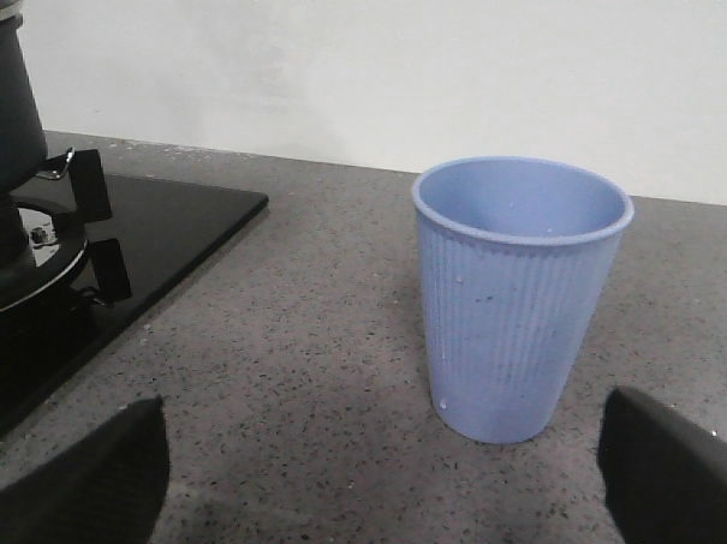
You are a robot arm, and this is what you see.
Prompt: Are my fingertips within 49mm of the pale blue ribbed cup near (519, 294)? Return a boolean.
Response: false

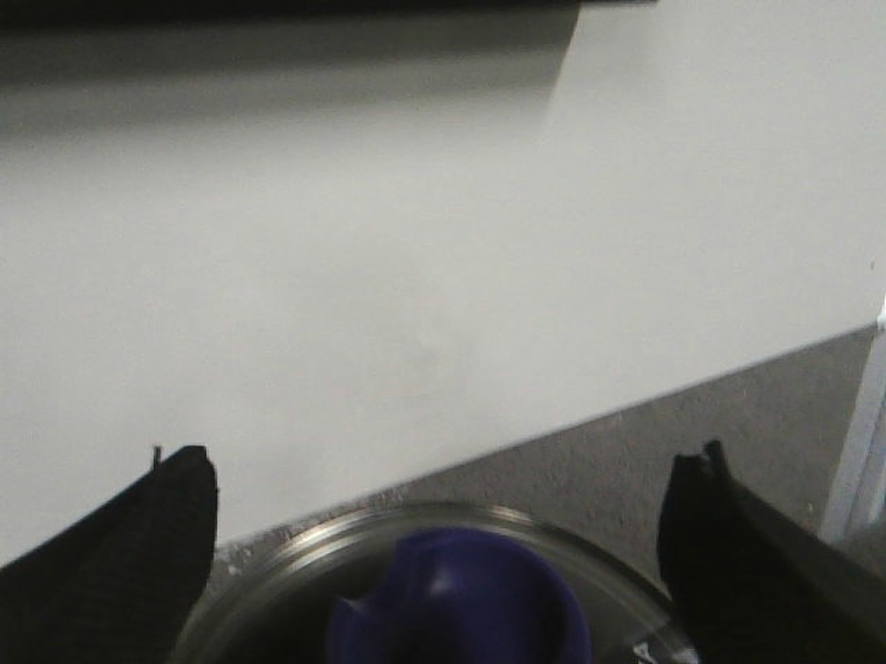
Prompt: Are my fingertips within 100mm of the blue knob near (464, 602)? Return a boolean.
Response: true

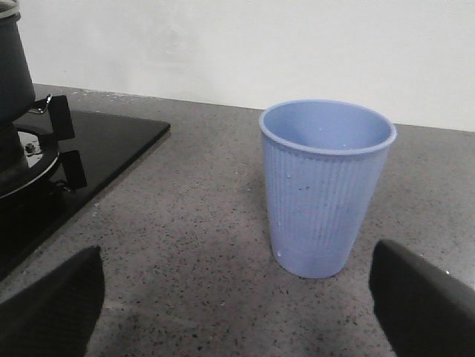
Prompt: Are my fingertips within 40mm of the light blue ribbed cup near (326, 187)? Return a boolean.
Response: false

